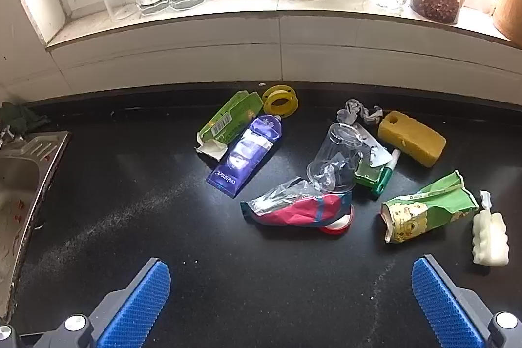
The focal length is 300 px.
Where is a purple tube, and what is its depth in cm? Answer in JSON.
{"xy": [263, 130], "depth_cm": 44.7}
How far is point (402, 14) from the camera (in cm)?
36.1
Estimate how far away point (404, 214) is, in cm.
34.1
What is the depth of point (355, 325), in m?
0.315
